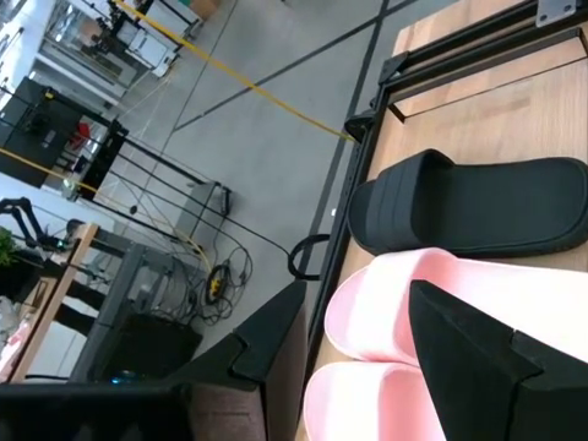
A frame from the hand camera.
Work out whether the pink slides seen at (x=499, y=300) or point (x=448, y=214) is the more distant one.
Point (x=448, y=214).

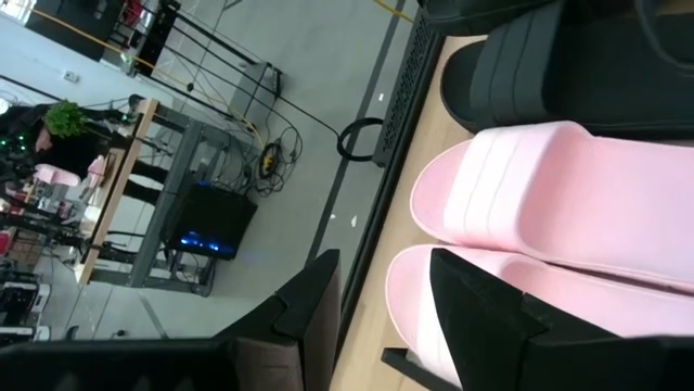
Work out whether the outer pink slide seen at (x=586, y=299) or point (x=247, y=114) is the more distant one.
Point (x=247, y=114).

